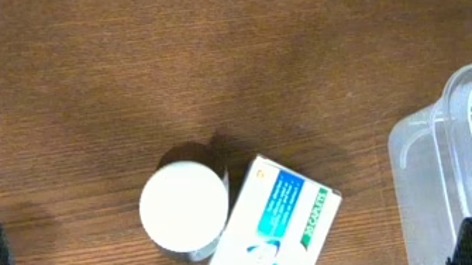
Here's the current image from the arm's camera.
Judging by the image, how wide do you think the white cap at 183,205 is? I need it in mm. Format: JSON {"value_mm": 29}
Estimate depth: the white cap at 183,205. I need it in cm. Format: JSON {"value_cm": 15}
